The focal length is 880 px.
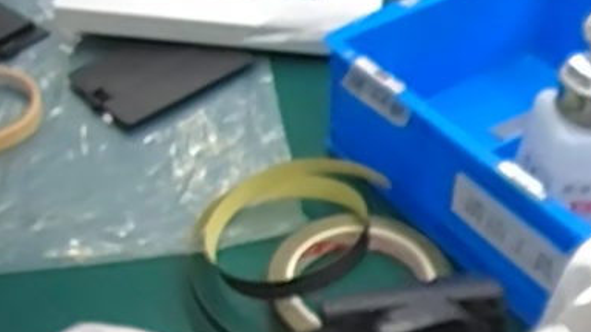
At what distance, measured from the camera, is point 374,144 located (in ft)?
1.823

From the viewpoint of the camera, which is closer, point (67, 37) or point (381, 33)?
point (381, 33)

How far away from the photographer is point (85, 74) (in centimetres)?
66.9

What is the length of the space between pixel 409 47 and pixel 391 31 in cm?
2.3

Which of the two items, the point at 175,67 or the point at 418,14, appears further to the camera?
the point at 175,67

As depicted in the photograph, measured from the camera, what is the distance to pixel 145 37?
0.699 metres

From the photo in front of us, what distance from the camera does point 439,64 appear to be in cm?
62.3

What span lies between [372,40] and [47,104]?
0.798 feet

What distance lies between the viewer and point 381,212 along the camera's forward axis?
540mm

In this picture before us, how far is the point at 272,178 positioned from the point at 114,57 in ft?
0.678

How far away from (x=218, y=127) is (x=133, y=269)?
0.133 meters

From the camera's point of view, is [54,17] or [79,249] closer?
[79,249]

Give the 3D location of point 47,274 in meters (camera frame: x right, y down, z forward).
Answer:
(-0.152, 0.066, 0.530)

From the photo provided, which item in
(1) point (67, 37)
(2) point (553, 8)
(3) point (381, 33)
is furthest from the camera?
(1) point (67, 37)

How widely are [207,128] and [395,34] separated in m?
0.143

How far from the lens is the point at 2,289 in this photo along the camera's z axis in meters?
0.532

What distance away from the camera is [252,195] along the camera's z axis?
555mm

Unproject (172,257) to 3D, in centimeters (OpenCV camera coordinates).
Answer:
(-7.4, 5.5, 52.6)

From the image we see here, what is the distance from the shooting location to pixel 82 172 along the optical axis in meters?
0.582

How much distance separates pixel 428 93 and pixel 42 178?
27.4 centimetres

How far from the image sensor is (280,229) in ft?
1.776

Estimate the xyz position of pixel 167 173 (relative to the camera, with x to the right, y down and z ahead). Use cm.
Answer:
(-8.5, 0.5, 58.1)

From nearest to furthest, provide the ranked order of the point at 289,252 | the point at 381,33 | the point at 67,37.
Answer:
1. the point at 289,252
2. the point at 381,33
3. the point at 67,37
